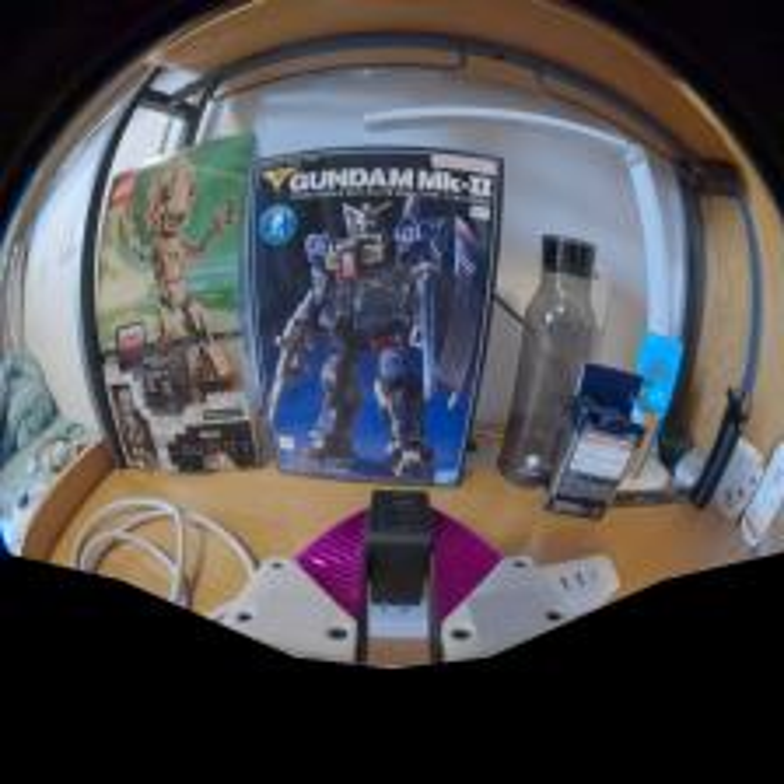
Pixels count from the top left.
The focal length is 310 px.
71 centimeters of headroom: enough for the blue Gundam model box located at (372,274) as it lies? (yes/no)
Yes

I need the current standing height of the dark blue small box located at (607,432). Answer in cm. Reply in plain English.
As it sits, the dark blue small box located at (607,432) is 13.9 centimeters tall.

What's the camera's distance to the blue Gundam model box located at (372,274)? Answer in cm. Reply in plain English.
From where the picture was taken, the blue Gundam model box located at (372,274) is about 21.1 centimeters away.

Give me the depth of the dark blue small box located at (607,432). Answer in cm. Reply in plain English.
The z-distance from the camera to the dark blue small box located at (607,432) is 20.8 centimeters.

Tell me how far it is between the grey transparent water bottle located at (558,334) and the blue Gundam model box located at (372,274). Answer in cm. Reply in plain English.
The estimated distance from the blue Gundam model box located at (372,274) to the grey transparent water bottle located at (558,334) is 16.5 centimeters.

